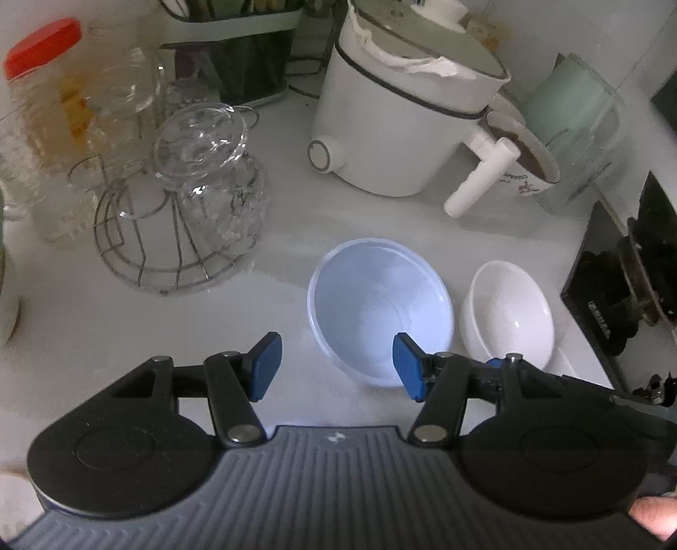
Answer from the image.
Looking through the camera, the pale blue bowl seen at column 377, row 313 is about 0.280 metres away.
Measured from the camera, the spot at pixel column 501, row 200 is 0.423 metres away.
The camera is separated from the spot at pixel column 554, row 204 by 0.447 metres.
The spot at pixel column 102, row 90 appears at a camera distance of 0.173 metres.
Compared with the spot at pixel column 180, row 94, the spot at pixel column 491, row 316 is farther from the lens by 0.105 metres.
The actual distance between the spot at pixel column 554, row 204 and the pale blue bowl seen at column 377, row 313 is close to 0.403 metres.
